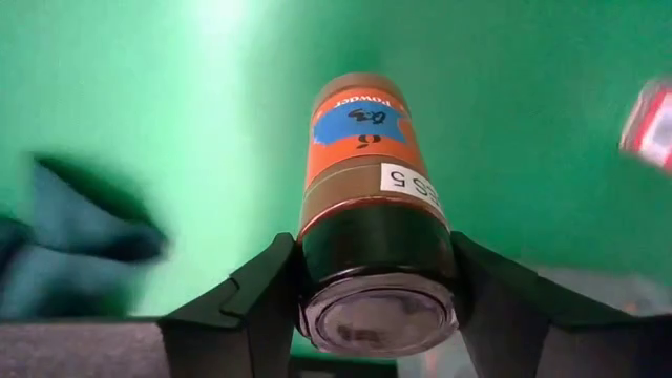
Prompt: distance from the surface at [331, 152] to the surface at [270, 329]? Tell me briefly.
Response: ~2.2 inches

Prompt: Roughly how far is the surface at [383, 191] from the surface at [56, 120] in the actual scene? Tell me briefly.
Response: roughly 8.2 inches

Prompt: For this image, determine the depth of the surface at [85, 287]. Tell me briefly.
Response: Roughly 9.8 inches.

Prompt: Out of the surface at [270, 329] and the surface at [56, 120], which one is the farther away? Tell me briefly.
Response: The surface at [56, 120], I'd say.

